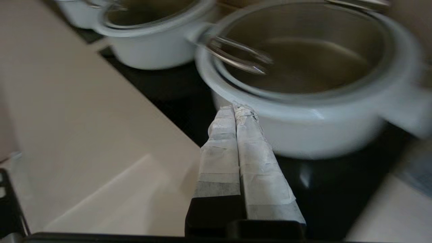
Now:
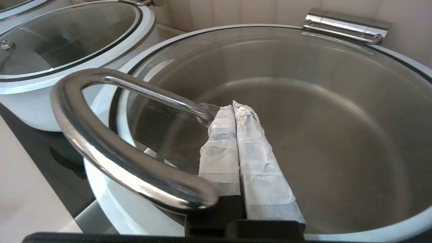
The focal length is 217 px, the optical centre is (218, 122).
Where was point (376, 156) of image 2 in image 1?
[360, 78]
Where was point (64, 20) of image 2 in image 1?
out of view
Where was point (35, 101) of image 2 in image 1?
[138, 44]
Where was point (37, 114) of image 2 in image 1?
[136, 55]
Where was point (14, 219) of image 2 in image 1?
[128, 114]
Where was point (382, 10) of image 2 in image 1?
out of view
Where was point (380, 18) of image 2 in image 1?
out of view
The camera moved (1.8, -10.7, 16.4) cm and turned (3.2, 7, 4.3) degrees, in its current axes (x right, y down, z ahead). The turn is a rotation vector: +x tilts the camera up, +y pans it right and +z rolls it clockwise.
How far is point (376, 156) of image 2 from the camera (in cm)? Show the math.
Same point in image 1: (360, 78)
Lens distortion: small
Without the rotation = (360, 78) rotated by (-3.2, -7, -4.3) degrees = (321, 84)
Disparity in y = 84 - 156 = -72 px
Pixels from centre = 84 - 122 = -38 px
Depth = (focal length * move down - pixels from centre * move ahead) / disparity = (217 * (-10.7) - (-38) * 16.4) / (-72) = (-2321.9 - (-623.2)) / (-72) = -1698.7 / (-72) = 23.6 cm
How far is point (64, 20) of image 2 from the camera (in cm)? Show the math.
Same point in image 1: out of view, so can't triangulate
Depth ~ 50.0 cm
